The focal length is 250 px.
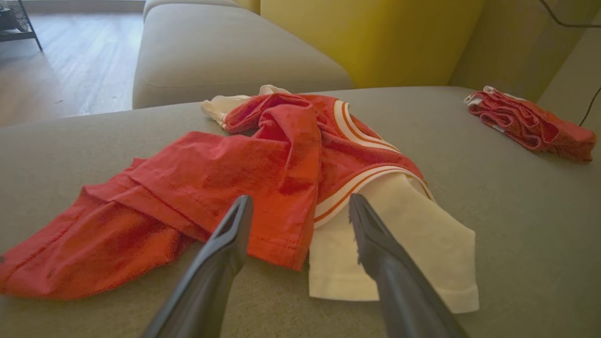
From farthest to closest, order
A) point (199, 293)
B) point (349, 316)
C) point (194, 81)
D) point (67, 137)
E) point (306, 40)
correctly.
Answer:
point (306, 40), point (194, 81), point (67, 137), point (349, 316), point (199, 293)

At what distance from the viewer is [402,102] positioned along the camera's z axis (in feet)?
1.441

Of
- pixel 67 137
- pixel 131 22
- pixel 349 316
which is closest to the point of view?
pixel 349 316

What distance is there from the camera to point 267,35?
0.839 metres

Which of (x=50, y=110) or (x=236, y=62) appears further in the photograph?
(x=50, y=110)

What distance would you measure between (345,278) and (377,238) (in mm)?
103

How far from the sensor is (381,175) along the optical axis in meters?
0.185

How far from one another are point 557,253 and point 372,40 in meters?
0.620

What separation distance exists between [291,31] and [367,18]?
1.633 ft

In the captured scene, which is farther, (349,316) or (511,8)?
(511,8)

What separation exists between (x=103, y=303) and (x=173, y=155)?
105 mm

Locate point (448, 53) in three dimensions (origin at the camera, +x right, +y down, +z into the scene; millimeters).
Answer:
(427, -335, 689)

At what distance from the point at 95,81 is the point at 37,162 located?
4.555 ft

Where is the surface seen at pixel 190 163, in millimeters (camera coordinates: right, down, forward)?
(-82, -4, 182)

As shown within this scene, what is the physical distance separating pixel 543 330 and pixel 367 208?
21.8 centimetres

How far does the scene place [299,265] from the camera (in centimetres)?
15.9

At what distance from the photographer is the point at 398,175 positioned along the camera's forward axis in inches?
7.20

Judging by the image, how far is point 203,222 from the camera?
0.545ft

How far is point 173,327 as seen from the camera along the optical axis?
0.055m

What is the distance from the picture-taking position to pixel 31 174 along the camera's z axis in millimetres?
215

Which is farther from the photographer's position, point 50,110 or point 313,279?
point 50,110

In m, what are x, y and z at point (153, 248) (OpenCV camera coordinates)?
(-0.097, 0.052, 0.160)

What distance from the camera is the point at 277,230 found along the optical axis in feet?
0.542
